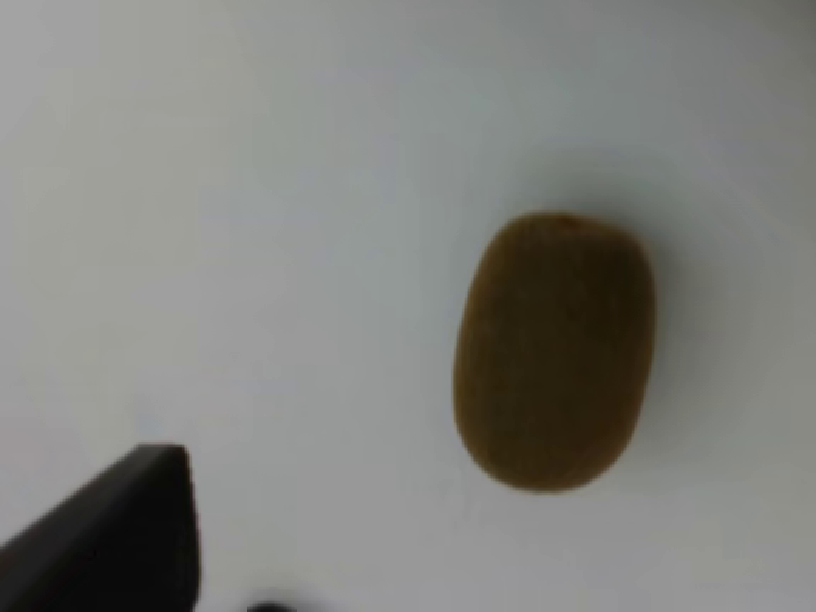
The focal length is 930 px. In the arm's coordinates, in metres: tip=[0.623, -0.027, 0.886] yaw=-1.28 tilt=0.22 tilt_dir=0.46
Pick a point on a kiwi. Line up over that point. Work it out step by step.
Kiwi: pixel (554, 351)
Spot straight below the gripper: (525, 282)
Error right in the image ≈ 0.008 m
Error up in the image ≈ -0.018 m
Image right, in the arm's axes = (cos(yaw), sin(yaw)) = (cos(-1.28), sin(-1.28)) = (0.287, -0.958)
Image up, in the arm's axes = (-sin(yaw), cos(yaw)) = (0.958, 0.287)
Move = error right × image right + error up × image up = 0.008 × (0.287, -0.958) + (-0.018) × (0.958, 0.287) = (-0.015, -0.013) m
New position = tip + move = (0.623, -0.027) + (-0.015, -0.013) = (0.608, -0.040) m
Distance to move = √((-0.015)² + (-0.013)²) = 0.01985 m
Lined up before the move (within 0.02 m)? 0.01985 < 0.02, so yes
